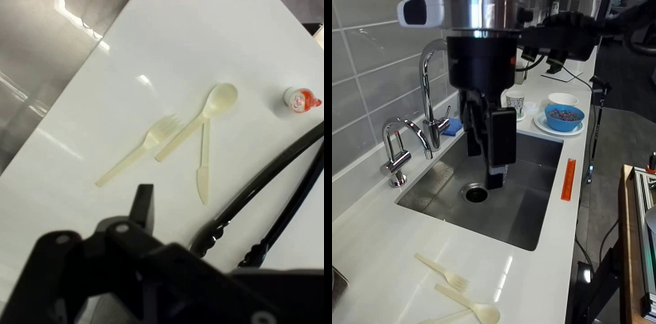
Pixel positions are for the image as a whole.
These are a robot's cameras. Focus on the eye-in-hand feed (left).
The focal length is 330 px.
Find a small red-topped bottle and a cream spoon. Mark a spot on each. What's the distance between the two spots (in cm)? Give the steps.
Small red-topped bottle: at (301, 100), depth ≈ 43.9 cm
Cream spoon: at (222, 98), depth ≈ 44.6 cm
Gap across the image ≈ 10.4 cm
Depth gap = 44.6 − 43.9 = 0.7 cm
Total distance = √(gap across the image² + depth gap²) = √(10.4² + 0.7²) = 10.4 cm
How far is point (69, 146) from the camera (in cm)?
44.0
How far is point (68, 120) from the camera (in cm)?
42.8
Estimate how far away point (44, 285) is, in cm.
8.7
